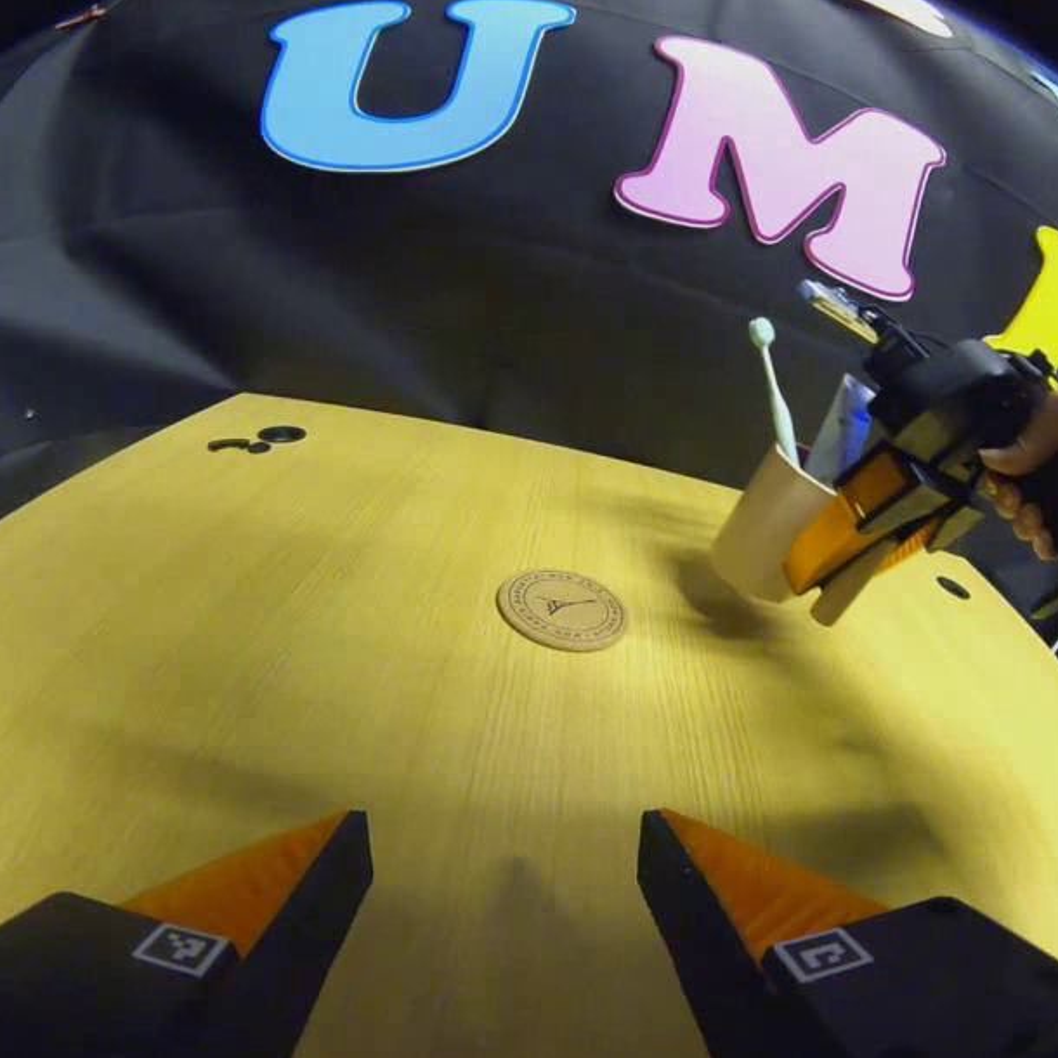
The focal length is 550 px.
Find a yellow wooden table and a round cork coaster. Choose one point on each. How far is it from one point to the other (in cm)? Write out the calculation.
Yellow wooden table: pixel (236, 687), depth ~ 25.6 cm
Round cork coaster: pixel (561, 609), depth ~ 37.4 cm
Gap in the image plane ~ 17.9 cm
Depth gap = 37.4 - 25.6 = 11.8 cm
Straight-line distance = sqrt(gap in the image plane**2 + depth gap**2) = sqrt(17.9**2 + 11.8**2) = 21.4 cm
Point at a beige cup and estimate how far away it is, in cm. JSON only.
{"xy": [765, 522], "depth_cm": 33.7}
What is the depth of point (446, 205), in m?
0.436
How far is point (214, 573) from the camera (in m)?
0.331
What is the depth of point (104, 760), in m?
0.193
